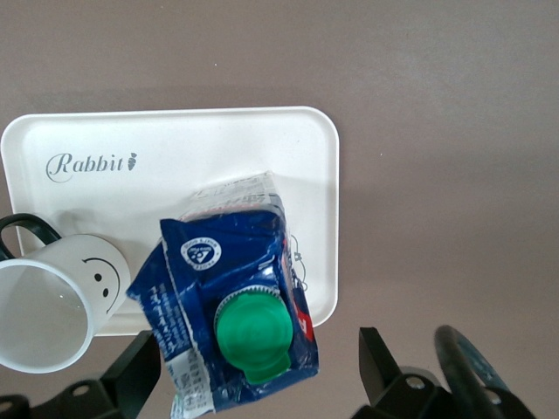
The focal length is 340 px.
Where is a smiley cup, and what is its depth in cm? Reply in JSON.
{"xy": [51, 305], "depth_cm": 32.1}
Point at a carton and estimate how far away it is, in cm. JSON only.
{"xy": [236, 297], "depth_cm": 12.9}
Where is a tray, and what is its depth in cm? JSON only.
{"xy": [175, 148], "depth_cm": 31.3}
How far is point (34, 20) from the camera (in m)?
0.293
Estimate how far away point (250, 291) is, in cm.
13.0
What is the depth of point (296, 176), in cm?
32.1
